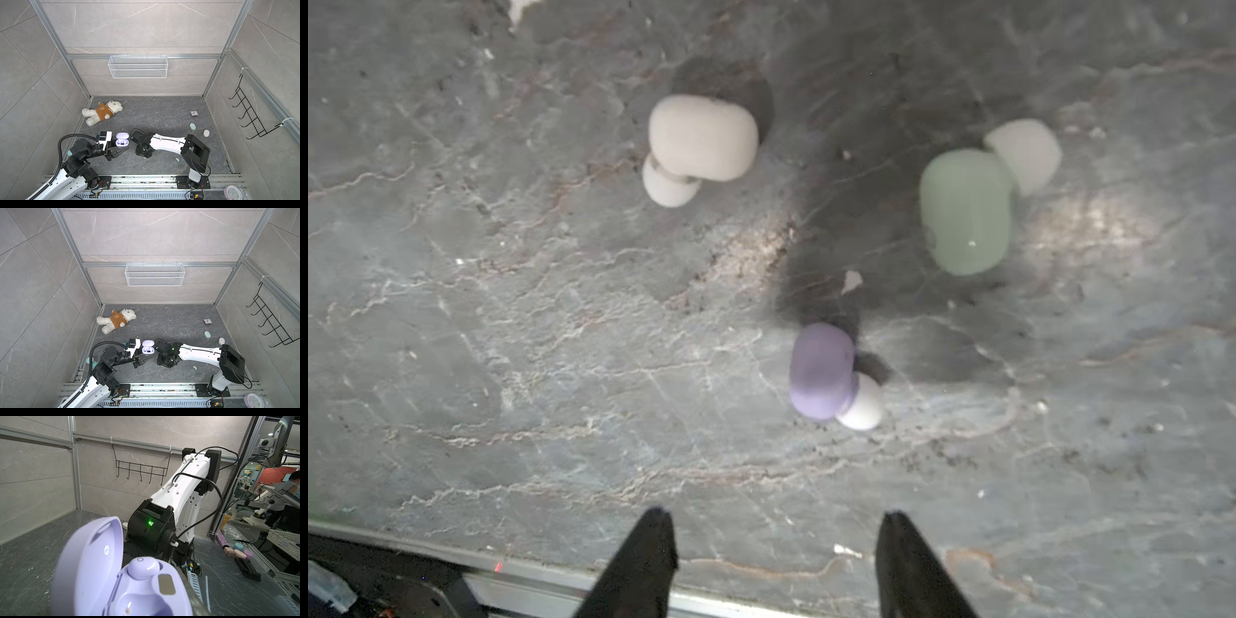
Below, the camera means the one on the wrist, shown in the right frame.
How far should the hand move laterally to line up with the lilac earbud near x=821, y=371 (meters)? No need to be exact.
0.01 m right

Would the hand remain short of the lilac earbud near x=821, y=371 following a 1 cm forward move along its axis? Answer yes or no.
yes

